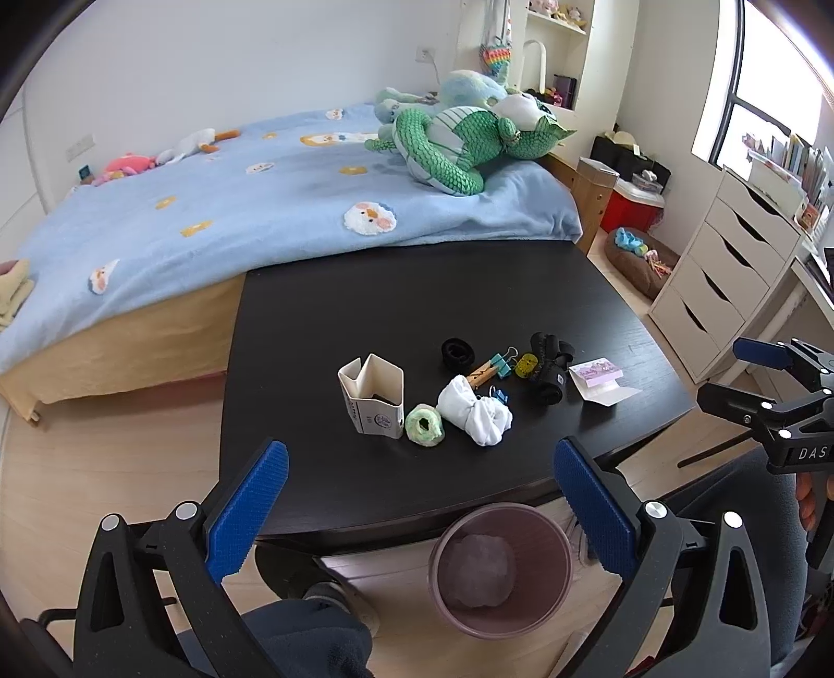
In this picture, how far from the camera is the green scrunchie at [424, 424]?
It's roughly 28.9 centimeters from the lens.
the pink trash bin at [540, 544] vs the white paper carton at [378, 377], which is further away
The pink trash bin is farther.
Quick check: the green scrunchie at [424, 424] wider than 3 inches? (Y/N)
N
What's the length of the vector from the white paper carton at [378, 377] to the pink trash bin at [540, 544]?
My estimate is 40.4 centimeters.
